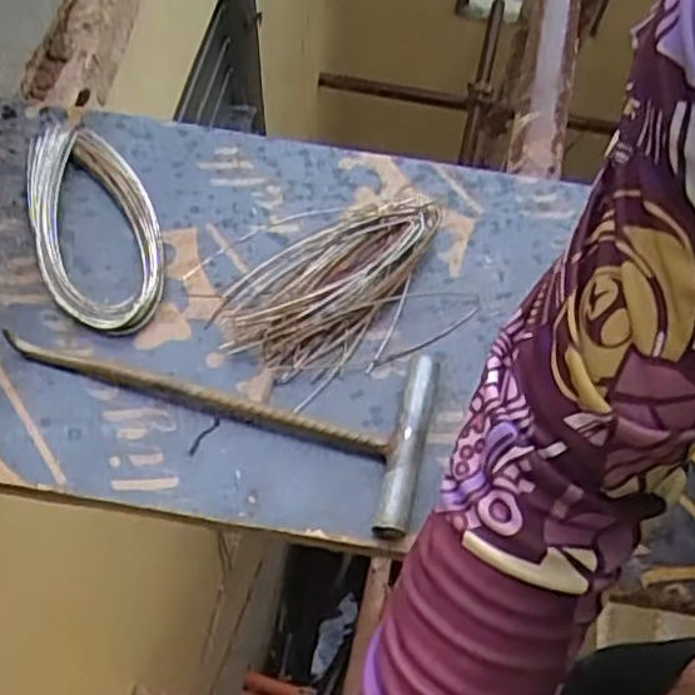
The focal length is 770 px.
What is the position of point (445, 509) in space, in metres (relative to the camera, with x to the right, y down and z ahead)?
(0.043, 0.072, 0.347)

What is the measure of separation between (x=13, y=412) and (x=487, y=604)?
1.081ft

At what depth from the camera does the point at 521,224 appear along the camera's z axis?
1.918 feet

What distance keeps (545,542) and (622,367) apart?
8.7 centimetres

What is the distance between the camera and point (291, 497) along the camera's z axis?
48.1 centimetres

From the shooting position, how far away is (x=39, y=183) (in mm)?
553

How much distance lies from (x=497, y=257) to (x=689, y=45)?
0.346 meters

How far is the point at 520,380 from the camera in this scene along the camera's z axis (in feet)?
1.093

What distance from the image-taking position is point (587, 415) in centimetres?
30.1

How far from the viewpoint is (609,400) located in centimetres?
29.6

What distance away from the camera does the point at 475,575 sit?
1.091 ft

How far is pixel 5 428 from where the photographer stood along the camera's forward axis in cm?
49.2

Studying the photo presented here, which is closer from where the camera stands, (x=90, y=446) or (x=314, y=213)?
(x=90, y=446)

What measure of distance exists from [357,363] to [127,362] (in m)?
0.155

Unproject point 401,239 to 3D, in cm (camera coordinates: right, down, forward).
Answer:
(3.8, -7.6, 54.0)

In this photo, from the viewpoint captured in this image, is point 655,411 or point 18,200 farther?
point 18,200

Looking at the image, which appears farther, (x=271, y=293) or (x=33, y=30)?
(x=33, y=30)

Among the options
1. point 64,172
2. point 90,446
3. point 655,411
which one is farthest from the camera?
point 64,172

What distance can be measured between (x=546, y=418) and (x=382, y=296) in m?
0.234

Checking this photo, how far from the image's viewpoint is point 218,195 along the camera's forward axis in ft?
1.906

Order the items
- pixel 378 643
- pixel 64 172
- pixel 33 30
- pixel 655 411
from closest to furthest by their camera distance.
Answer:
pixel 655 411 → pixel 378 643 → pixel 64 172 → pixel 33 30

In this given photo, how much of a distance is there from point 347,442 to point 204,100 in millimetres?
1315

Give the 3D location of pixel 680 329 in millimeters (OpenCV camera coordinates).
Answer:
(116, -6, 271)
